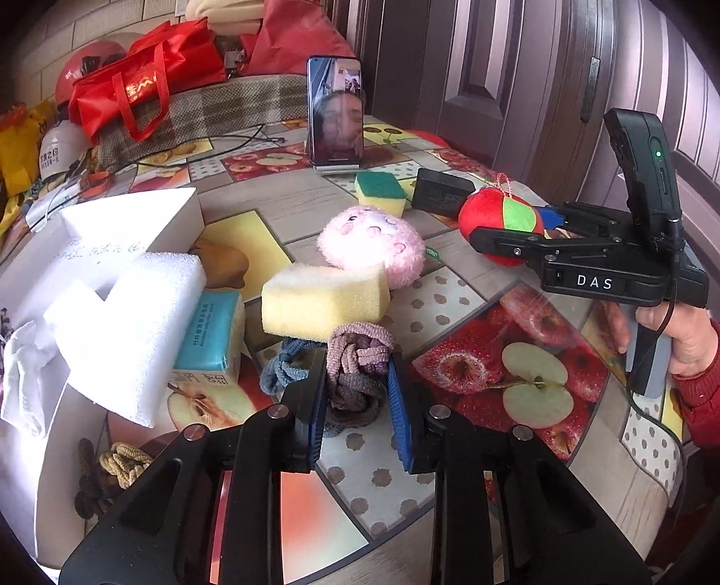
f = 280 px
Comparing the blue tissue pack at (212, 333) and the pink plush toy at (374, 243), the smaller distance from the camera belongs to the blue tissue pack.
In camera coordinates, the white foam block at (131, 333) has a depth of 91 millimetres.
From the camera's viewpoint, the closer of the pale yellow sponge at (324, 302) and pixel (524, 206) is the pale yellow sponge at (324, 302).
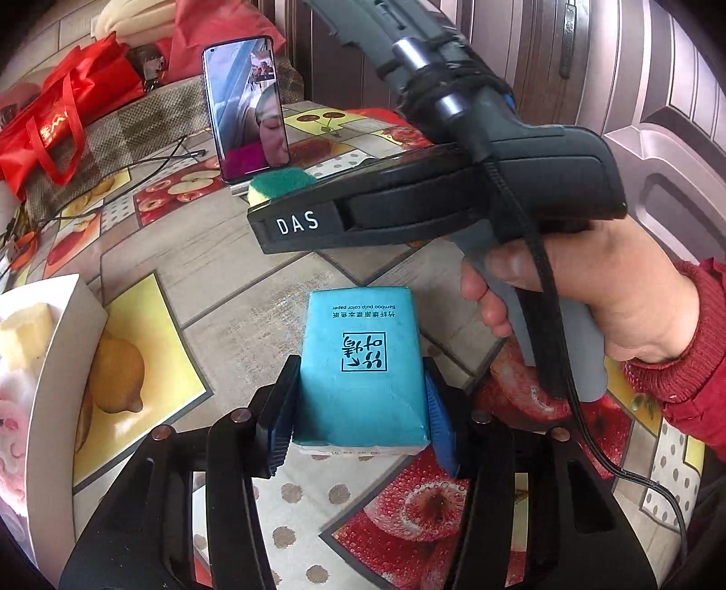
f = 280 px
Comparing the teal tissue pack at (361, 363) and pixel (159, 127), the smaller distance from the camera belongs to the teal tissue pack at (361, 363).
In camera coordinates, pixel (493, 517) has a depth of 40 millimetres.
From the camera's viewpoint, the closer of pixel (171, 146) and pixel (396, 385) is pixel (396, 385).
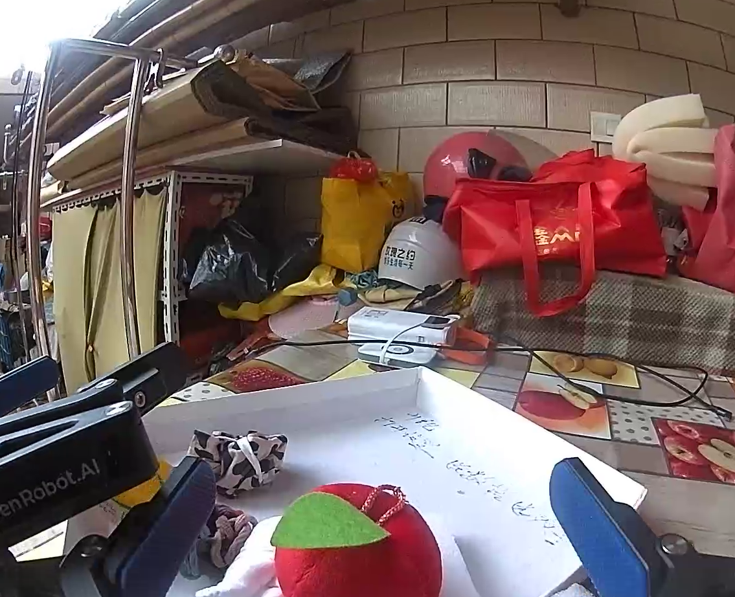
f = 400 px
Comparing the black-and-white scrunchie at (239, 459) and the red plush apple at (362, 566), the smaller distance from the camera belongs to the red plush apple.
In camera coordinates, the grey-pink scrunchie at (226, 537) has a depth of 169 millimetres.
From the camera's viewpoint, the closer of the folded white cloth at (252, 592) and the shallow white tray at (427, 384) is the folded white cloth.
